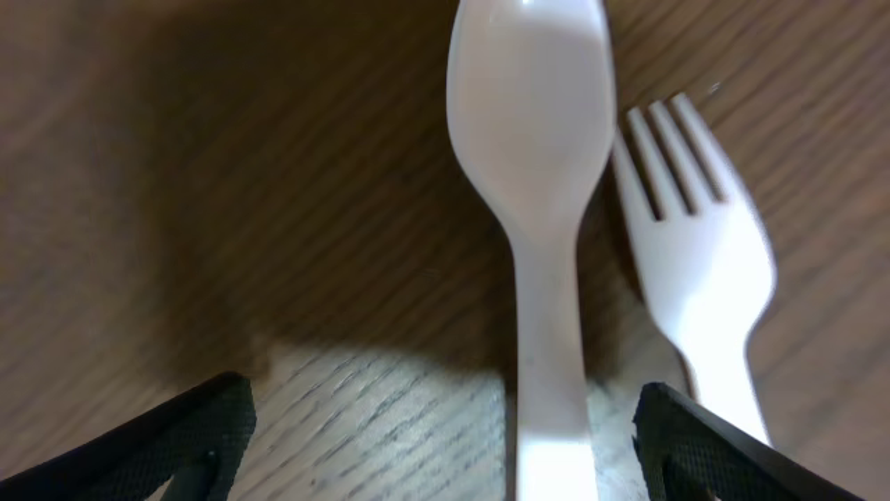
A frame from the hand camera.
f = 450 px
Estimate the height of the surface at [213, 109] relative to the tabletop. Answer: around 0 mm
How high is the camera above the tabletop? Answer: around 97 mm
